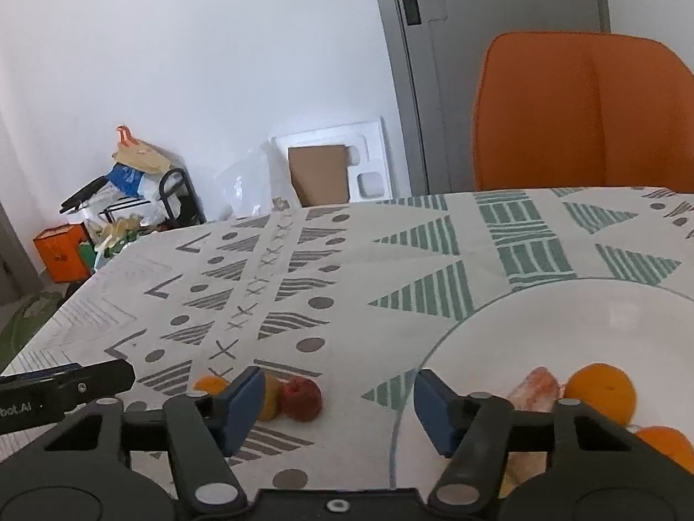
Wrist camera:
1. Would nudging the camera leftward bring the white plate @ (670, 330) closer to the middle of the view?
No.
2. Which side of the image centre has room free of the white plate @ (670, 330), right or left?
Left.
